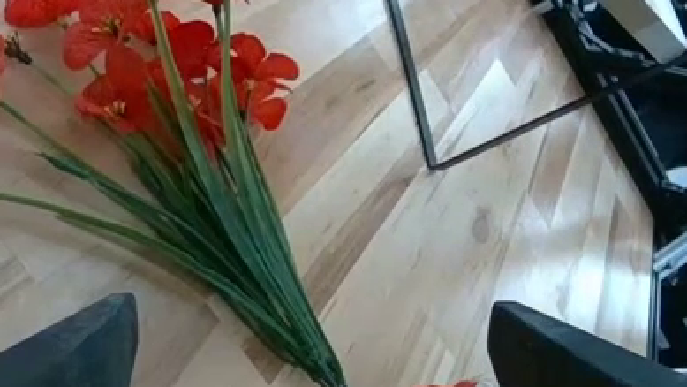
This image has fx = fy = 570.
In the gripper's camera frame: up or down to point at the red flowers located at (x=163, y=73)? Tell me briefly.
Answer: Up in the wrist-cam view.
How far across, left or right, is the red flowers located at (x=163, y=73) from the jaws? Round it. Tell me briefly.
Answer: Looks like 5 centimeters to the left.
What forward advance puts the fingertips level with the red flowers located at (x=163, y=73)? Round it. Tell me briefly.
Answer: 10 centimeters more.
